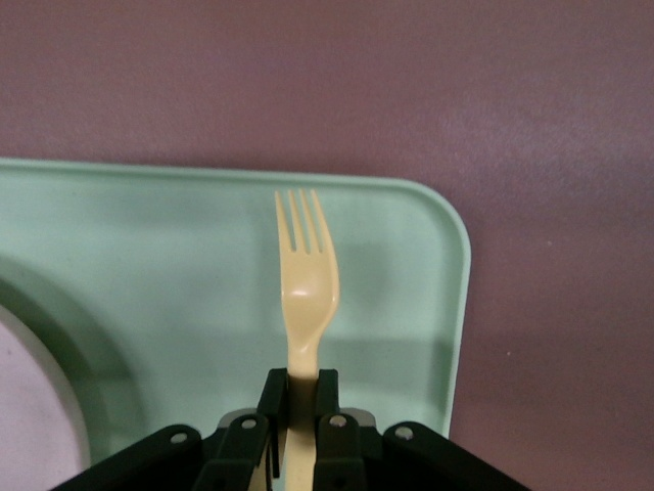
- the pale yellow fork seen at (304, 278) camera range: 15.1 cm.
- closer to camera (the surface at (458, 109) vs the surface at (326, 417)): The surface at (326, 417).
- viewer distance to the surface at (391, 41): 16.6 cm.
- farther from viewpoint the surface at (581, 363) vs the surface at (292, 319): The surface at (581, 363).
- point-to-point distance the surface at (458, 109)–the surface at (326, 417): 13.4 cm.
